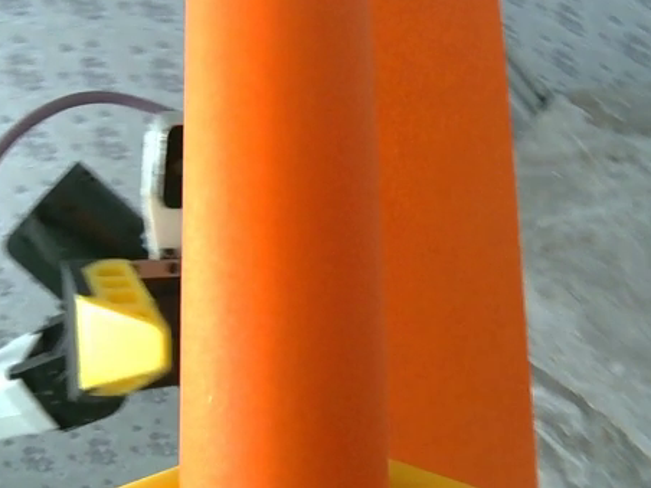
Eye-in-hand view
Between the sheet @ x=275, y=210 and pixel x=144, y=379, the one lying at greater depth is pixel x=144, y=379.
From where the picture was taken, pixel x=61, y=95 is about 69 cm away.
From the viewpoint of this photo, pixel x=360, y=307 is 6 cm away.
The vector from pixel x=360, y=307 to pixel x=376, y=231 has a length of 1 cm.
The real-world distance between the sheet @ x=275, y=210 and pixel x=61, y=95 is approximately 73 cm.
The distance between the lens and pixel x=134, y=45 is 70 cm.
